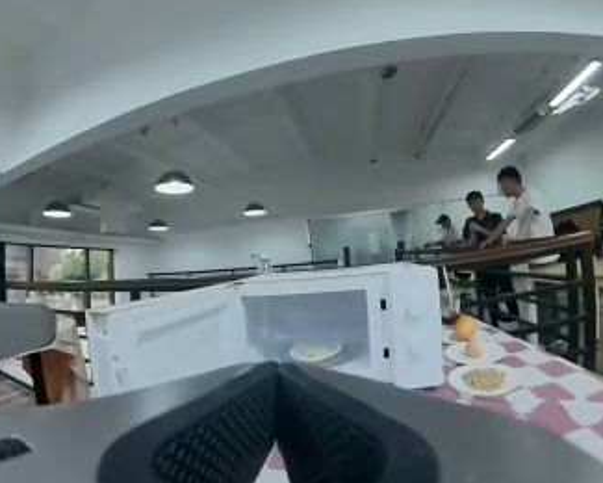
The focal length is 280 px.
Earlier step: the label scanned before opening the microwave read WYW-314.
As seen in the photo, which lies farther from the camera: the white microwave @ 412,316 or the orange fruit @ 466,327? the orange fruit
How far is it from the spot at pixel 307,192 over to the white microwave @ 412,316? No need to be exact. 14 ft
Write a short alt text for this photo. Gripper facing an open white microwave
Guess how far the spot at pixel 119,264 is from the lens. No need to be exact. 16 ft
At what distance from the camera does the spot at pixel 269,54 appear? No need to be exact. 5 ft
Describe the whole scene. An open white microwave with a plate inside stands on a table with a pink and white checked cloth, and plates holding food and round orange items sit to its right. Dark gripper fingers fill the bottom of the view. Behind are railings, hanging lamps, windows on the left and a few people standing on the right.
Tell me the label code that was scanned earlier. WYW-314
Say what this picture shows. A gripper faces an open white microwave with a plate of food inside, set on a checked tablecloth in a large room with people in the background.
